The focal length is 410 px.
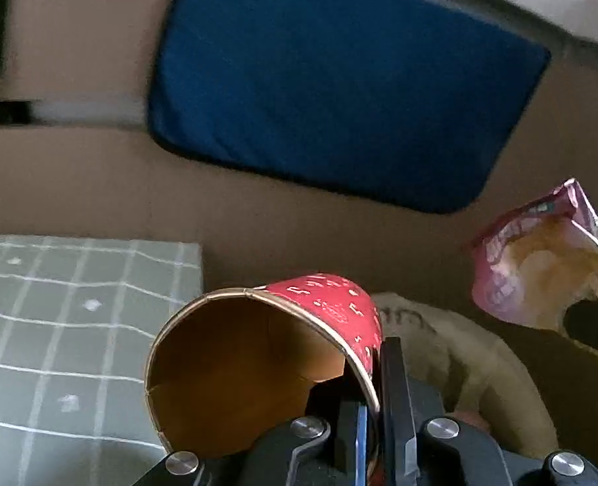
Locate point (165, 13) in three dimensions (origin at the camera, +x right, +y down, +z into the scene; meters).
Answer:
(-0.117, -0.183, 0.278)

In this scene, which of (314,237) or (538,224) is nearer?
(538,224)

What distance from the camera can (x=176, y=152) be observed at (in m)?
0.342

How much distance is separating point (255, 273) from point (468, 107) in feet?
0.937

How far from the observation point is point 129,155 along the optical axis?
343mm

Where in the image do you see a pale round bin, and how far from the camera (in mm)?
[476,375], 297 mm

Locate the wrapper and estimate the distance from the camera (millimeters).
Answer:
(541, 257), 145 millimeters

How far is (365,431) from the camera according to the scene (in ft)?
0.269

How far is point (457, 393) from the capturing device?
1.010ft

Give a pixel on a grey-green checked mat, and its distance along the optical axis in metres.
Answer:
(62,323), 0.280 metres

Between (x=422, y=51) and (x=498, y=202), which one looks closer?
(x=422, y=51)

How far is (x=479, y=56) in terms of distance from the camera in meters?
0.335

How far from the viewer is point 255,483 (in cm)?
6.6

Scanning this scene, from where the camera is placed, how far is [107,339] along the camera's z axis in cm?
27.9

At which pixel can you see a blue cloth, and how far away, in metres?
(344, 87), 0.335 metres

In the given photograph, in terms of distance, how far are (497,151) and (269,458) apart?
0.424 m

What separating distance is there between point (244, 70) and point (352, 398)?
0.290 meters

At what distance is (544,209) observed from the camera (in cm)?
13.9

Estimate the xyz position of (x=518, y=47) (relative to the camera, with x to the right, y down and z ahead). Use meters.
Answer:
(0.217, -0.204, 0.335)

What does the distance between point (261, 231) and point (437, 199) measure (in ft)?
0.634

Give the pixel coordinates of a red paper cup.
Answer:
[265, 362]

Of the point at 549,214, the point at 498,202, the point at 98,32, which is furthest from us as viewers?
the point at 498,202
